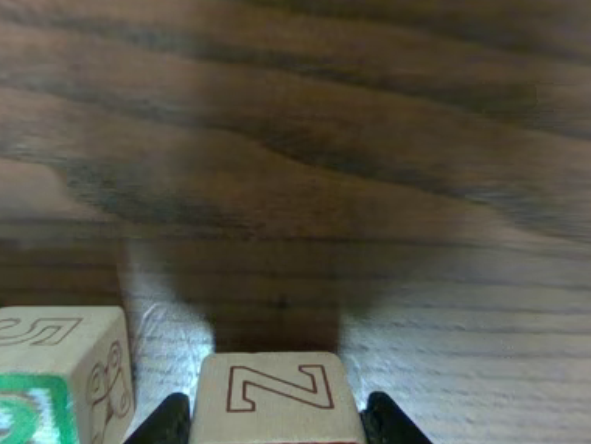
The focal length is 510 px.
**Question:** Where along the depth axis is the green-R wooden cube at pixel x=2, y=430, counting from the camera in mm?
**Answer:** It's about 85 mm away.

**Question:** What distance is the spot at pixel x=339, y=7 from the camera at in mm?
**Answer:** Roughly 99 mm.

**Question:** Work out how far the spot at pixel x=503, y=130 is from the camera's viewpoint. Measure in mm.
**Answer:** Maybe 104 mm.

**Question:** Tell me the distance from the viewpoint to the spot at pixel x=22, y=8. Measure in mm.
**Answer:** Depth: 98 mm.

**Question:** What is the distance between the camera and the spot at pixel x=168, y=142 in mm?
**Answer:** About 104 mm from the camera.

**Question:** What distance is the spot at pixel x=182, y=125 from the camera at in mm?
**Answer:** I'd say 103 mm.

**Question:** how far is it the spot at pixel x=168, y=142 to the green-R wooden cube at pixel x=2, y=430
Measure in mm.
**Answer:** About 62 mm apart.

**Question:** Find the real distance, not the image one, between the spot at pixel x=293, y=105 and the spot at pixel x=503, y=130. Measure in mm.
**Answer:** Looks like 42 mm.

